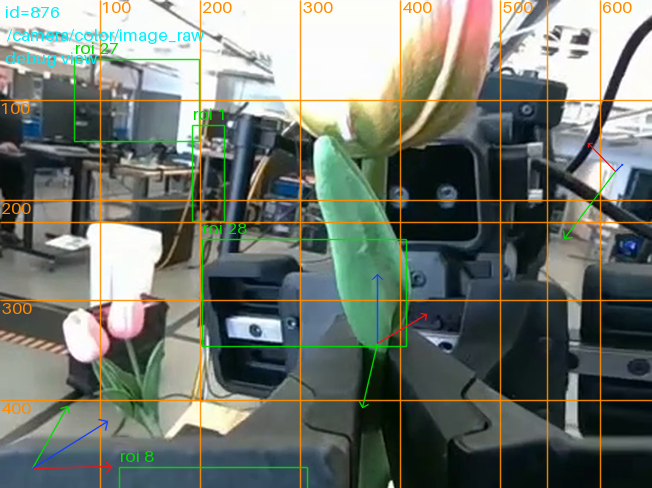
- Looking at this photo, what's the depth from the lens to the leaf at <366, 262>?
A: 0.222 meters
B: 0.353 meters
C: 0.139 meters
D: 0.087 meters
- D
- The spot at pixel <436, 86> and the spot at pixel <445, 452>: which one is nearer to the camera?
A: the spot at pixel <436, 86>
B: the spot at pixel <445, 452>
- B
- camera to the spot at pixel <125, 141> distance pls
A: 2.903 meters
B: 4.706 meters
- B
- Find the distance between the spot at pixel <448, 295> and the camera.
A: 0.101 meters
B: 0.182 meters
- B
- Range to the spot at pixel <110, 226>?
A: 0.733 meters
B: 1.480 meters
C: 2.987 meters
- C
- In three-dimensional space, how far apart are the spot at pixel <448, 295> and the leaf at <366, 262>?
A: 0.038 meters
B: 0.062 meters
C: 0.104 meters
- C
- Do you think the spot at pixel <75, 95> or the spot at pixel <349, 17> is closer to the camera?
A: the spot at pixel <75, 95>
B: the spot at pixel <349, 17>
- B
